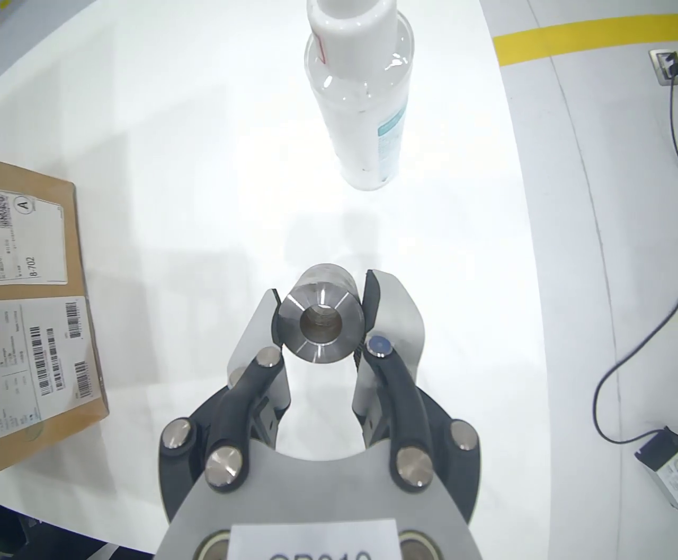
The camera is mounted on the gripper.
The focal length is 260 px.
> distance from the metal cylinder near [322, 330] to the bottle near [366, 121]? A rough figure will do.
3 in
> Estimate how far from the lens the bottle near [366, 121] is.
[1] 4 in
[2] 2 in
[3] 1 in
[1]
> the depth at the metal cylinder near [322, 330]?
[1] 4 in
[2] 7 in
[1]
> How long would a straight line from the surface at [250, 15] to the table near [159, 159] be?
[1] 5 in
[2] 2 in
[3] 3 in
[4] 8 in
[1]
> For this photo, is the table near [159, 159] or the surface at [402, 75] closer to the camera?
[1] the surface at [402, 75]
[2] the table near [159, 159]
[1]
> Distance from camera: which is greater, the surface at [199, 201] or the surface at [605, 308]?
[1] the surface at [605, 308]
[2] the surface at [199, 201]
[1]
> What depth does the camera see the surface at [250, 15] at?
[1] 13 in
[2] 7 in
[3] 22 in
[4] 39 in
[2]
